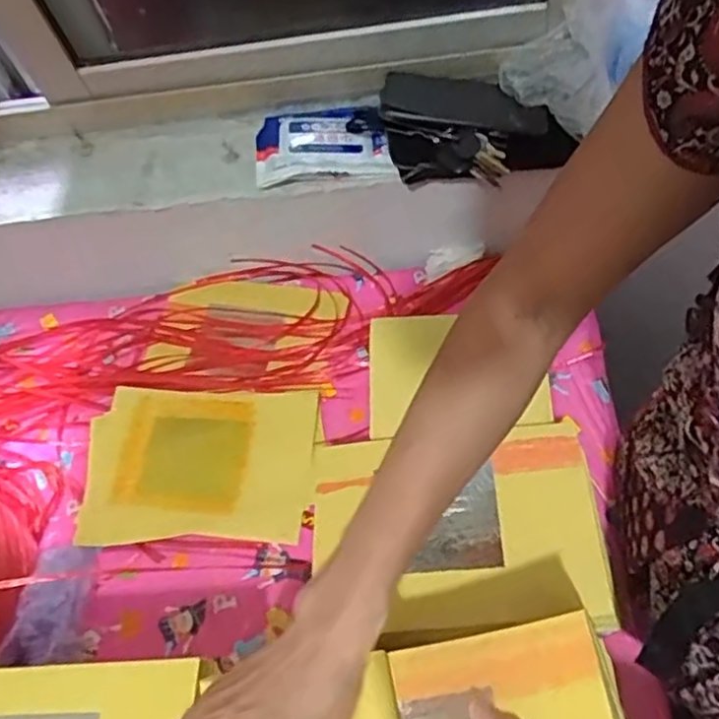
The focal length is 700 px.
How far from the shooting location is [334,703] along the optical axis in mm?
364

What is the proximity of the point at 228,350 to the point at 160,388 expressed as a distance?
0.287 feet

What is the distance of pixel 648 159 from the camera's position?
1.075ft

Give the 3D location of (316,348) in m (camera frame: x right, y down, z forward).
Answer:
(-0.047, -0.013, 0.779)

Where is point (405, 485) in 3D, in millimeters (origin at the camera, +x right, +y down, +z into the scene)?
(26, 71, 396)

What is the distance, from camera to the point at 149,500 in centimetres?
73.0

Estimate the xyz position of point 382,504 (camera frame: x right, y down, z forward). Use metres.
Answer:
(0.013, 0.081, 0.395)

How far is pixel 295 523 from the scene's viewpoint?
0.694m

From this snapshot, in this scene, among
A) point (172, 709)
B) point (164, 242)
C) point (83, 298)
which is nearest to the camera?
point (172, 709)

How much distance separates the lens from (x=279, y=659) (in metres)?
0.376

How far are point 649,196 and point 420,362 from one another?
0.331 m

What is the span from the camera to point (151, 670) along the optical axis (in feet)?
1.555

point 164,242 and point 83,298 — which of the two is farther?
point 83,298

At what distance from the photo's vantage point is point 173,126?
2.639 ft

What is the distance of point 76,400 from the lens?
32.17 inches

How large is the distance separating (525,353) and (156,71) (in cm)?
56.1

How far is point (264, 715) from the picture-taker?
360 mm

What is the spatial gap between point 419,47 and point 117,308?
47.7 cm

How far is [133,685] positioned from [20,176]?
0.638 metres

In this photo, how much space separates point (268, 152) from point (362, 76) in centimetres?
12.7

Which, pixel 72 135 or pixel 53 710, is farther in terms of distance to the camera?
pixel 72 135

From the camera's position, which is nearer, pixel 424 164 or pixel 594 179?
pixel 594 179

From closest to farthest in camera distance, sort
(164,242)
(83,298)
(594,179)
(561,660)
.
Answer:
(594,179)
(561,660)
(164,242)
(83,298)
